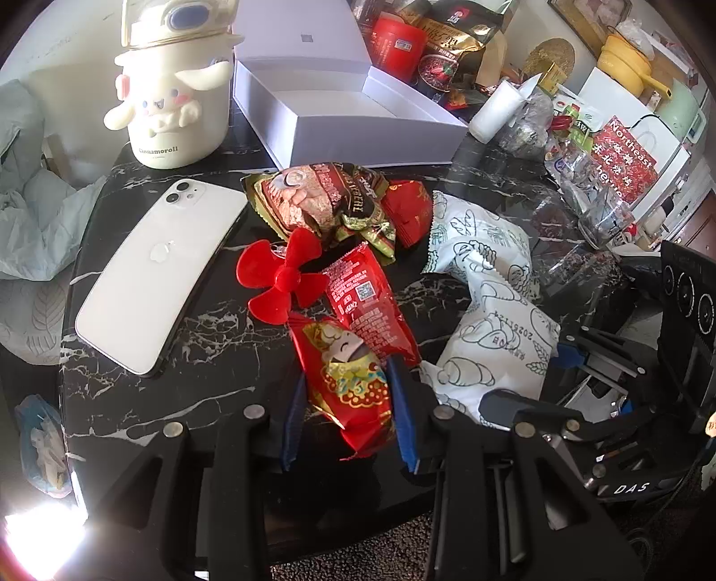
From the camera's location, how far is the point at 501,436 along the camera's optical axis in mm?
66

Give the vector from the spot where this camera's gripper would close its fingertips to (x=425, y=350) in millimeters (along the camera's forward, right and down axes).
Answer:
(37, 49, 6)

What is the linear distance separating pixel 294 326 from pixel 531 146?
1.861ft

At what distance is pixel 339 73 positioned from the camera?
1.120 feet

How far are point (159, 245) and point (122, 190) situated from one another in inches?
3.89

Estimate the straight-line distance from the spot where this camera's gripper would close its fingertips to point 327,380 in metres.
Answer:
0.03

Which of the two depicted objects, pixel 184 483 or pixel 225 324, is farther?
pixel 225 324

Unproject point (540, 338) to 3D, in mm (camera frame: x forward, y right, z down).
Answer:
(118, 101, 27)

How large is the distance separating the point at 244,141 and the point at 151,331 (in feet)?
0.68

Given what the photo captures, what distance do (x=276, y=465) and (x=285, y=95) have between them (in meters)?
0.42

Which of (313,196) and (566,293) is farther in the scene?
(566,293)

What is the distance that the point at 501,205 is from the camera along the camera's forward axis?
0.994ft

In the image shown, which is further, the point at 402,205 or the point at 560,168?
the point at 560,168

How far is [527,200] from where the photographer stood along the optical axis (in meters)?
0.34

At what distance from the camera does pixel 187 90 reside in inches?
4.91

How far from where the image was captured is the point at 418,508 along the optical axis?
0.11 meters

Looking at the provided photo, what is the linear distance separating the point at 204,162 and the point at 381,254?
0.599 feet

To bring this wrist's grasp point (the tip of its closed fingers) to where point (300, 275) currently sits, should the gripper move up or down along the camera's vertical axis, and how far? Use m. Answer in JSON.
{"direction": "up", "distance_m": 0.041}

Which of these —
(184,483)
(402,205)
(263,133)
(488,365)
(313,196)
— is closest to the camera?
(184,483)

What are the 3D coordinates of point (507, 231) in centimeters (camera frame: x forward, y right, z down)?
(18.1, 12.0, -4.2)

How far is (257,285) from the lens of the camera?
134mm

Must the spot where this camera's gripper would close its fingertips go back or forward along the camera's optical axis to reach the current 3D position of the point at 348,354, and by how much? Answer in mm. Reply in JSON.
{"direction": "back", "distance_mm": 18}

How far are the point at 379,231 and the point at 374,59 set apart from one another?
443 millimetres

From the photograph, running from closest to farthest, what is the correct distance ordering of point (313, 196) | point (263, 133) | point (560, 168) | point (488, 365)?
point (488, 365)
point (313, 196)
point (263, 133)
point (560, 168)

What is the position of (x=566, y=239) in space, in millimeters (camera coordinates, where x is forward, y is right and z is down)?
(328, 340, -74)

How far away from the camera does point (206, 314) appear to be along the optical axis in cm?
14.2

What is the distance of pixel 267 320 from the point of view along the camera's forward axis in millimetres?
146
